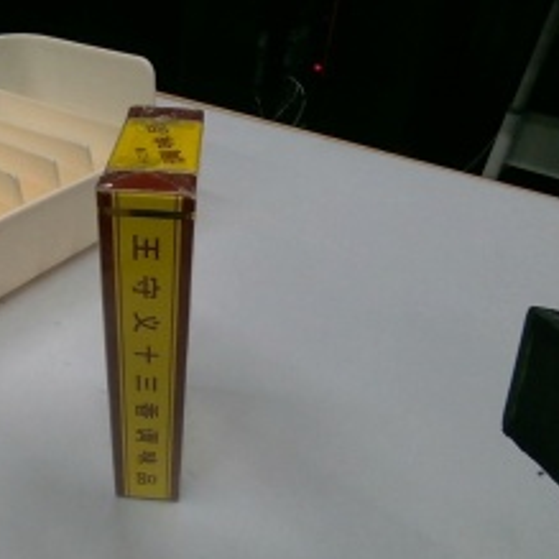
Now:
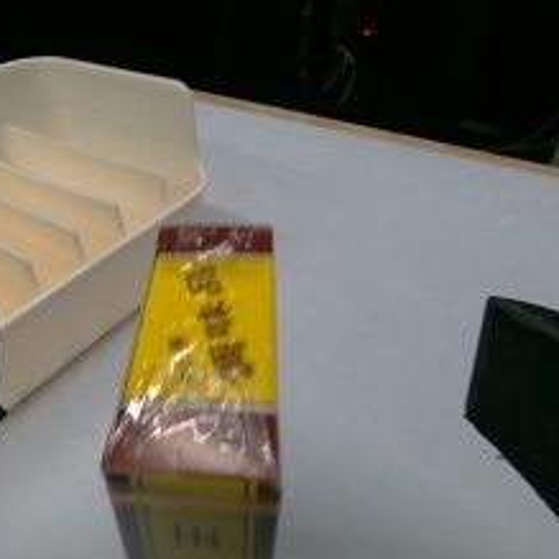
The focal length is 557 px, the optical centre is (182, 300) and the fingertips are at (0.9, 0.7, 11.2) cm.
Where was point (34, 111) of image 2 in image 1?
[17, 78]
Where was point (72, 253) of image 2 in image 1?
[50, 180]
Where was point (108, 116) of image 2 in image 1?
[82, 85]
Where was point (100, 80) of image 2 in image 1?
[77, 55]
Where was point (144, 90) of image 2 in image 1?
[114, 65]
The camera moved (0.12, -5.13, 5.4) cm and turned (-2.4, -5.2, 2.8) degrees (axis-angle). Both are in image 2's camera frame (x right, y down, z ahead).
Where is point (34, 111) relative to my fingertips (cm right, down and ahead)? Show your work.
In image 1: (17, 78)
Lens distortion: small
Without the rotation = (17, 78) rotated by (2.4, 5.2, -2.8) degrees = (57, 63)
Disparity in y = 63 − 111 = -48 px
Pixels from centre = 63 − 300 = -237 px
Depth = (focal length × move down − pixels from centre × move ahead) / disparity = (557 × (-5.13) − (-237) × 5.4) / (-48) = (-2857.41 − (-1279.8)) / (-48) = -1577.61 / (-48) = 32.9 cm
Right of the camera = (x − centre x) × depth / focal length = (34 − 182) × 32.9 / 557 = -8.7 cm
Down from the camera = (y − centre y) × depth / focal length = (111 − 300) × 32.9 / 557 = -11.2 cm
From the fingertips = (right, down, depth) − fingertips = (-8.7, -11.2, 32.9) − (0.9, 0.7, 11.2) = (-9.6, -11.9, 21.7) cm
Between the fingers? no
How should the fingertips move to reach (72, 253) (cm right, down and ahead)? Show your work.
In image 1: (50, 180)
Lens distortion: small
Without the rotation = (50, 180) rotated by (2.4, 5.2, -2.8) degrees = (95, 163)
Disparity in y = 163 − 253 = -90 px
Pixels from centre = 163 − 300 = -137 px
Depth = (focal length × move down − pixels from centre × move ahead) / disparity = (557 × (-5.13) − (-137) × 5.4) / (-90) = (-2857.41 − (-739.8)) / (-90) = -2117.61 / (-90) = 23.5 cm
Right of the camera = (x − centre x) × depth / focal length = (72 − 182) × 23.5 / 557 = -4.6 cm
Down from the camera = (y − centre y) × depth / focal length = (253 − 300) × 23.5 / 557 = -2.0 cm
From the fingertips = (right, down, depth) − fingertips = (-4.6, -2.0, 23.5) − (0.9, 0.7, 11.2) = (-5.5, -2.7, 12.3) cm
Between the fingers? no
